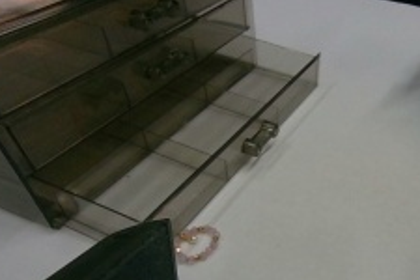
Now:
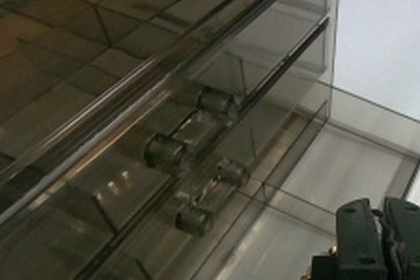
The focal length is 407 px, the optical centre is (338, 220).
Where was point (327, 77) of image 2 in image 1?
[250, 33]
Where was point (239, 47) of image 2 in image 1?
out of view
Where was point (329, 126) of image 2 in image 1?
[256, 69]
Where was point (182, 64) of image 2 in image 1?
out of view
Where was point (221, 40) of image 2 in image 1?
out of view
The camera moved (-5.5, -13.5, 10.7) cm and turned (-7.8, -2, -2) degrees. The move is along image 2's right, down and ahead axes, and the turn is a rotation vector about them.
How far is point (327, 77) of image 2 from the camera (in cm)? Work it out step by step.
In image 1: (250, 33)
Lens distortion: small
Corrected for the turn = (250, 33) rotated by (7.8, 2, 2) degrees = (267, -40)
Shift in y = -40 - 77 = -117 px
Pixels from centre = -40 - 220 = -260 px
Depth = (focal length * move down - pixels from centre * move ahead) / shift = (407 * (-13.5) - (-260) * 10.7) / (-117) = (-5494.5 - (-2782)) / (-117) = -2712.5 / (-117) = 23.2 cm
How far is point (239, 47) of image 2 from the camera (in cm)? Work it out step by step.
In image 1: out of view, so can't triangulate
Depth ≈ 14.0 cm
